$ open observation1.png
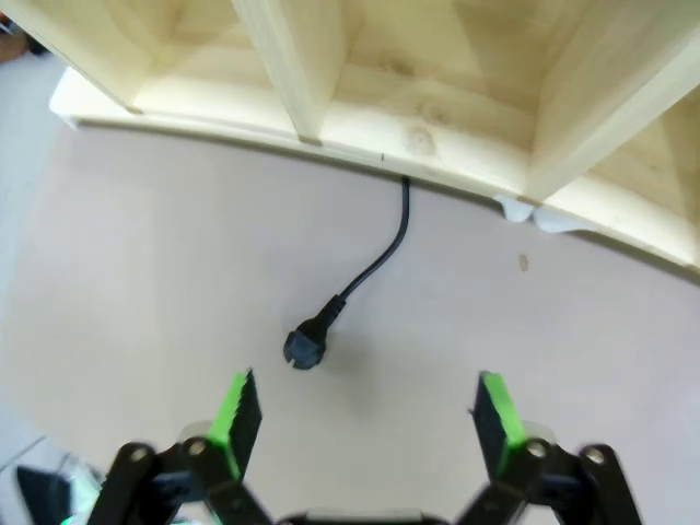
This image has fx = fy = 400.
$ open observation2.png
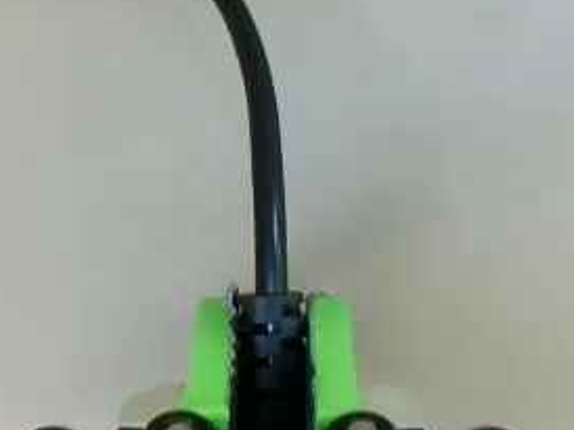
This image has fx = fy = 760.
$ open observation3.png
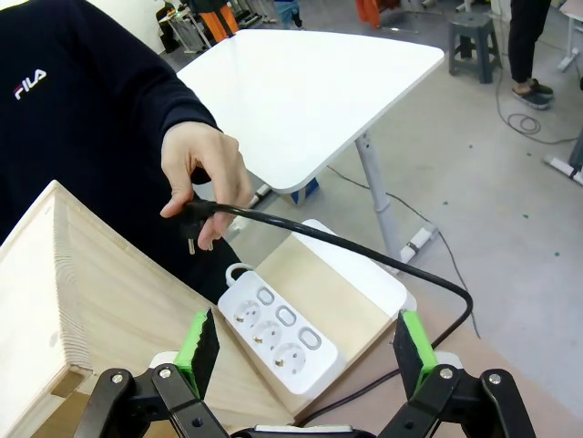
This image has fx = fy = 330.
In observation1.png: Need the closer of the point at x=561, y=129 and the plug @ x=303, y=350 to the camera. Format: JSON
{"value": "point at x=561, y=129"}
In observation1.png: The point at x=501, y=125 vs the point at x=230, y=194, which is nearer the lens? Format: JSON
{"value": "point at x=501, y=125"}
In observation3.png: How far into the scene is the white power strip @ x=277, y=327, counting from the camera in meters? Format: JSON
{"value_m": 0.379}
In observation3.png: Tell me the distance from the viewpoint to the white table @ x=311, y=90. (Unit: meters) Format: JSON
{"value_m": 0.882}
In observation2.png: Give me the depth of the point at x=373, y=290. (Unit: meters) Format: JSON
{"value_m": 0.277}
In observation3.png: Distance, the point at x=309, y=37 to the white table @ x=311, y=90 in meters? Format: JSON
{"value_m": 0.434}
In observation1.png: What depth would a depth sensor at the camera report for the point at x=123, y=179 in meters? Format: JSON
{"value_m": 0.392}
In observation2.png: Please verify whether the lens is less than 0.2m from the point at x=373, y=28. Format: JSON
{"value": false}
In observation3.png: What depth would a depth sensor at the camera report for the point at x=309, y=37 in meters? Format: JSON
{"value_m": 1.137}
